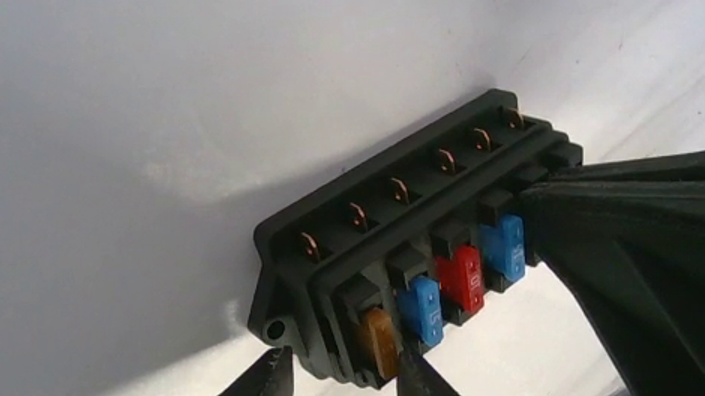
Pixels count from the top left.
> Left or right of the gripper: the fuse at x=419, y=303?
I'm going with right.
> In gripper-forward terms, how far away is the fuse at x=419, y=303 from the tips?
0.008 meters from the fingertips.
